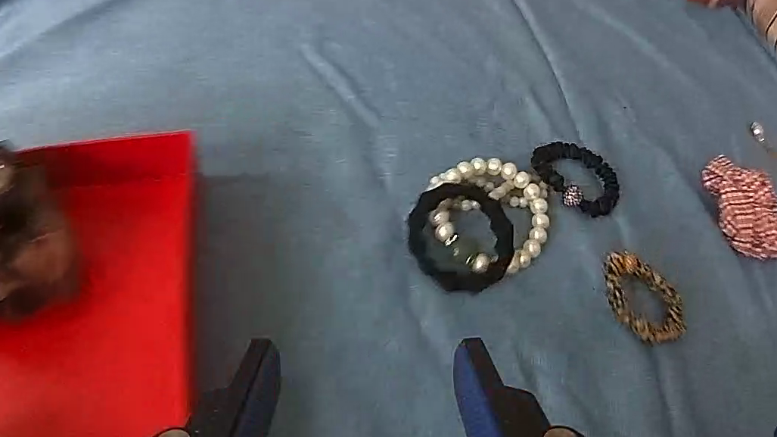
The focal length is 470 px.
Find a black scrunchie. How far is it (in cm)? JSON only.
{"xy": [454, 281], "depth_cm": 22.4}
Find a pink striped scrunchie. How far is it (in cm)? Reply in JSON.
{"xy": [752, 223], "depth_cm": 24.3}
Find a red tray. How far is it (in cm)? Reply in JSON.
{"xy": [84, 379], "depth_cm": 17.2}
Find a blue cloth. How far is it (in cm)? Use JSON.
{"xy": [327, 82], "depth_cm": 28.4}
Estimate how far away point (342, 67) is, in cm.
29.3
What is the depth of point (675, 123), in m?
0.316
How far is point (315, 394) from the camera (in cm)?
19.2
